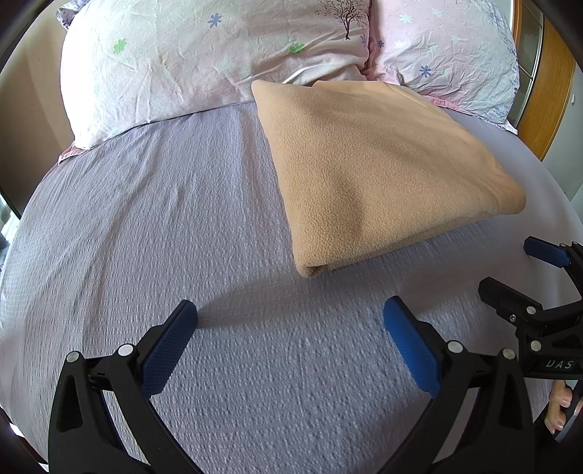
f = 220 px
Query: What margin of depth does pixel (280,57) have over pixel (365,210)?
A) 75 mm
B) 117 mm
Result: B
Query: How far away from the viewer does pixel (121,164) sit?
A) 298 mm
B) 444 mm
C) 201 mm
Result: C
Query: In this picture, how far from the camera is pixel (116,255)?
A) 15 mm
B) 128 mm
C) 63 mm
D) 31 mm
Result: B
